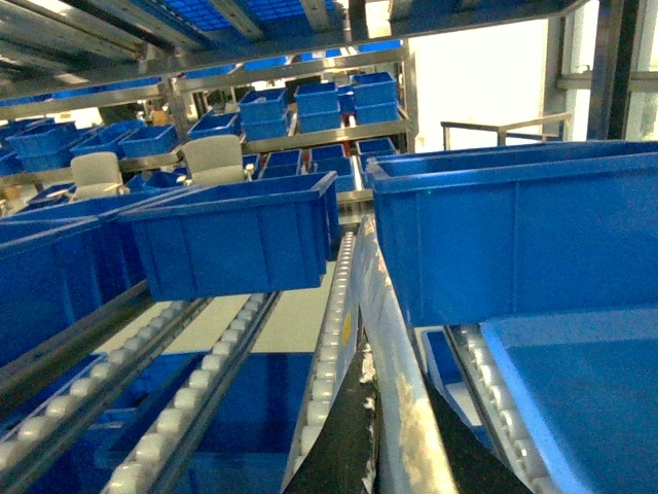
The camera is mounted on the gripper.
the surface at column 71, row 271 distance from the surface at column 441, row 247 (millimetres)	571
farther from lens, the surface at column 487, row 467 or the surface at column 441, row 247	surface at column 441, row 247
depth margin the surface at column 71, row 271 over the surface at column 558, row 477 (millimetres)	398
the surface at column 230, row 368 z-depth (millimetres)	536
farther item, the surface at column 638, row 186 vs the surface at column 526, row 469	surface at column 638, row 186
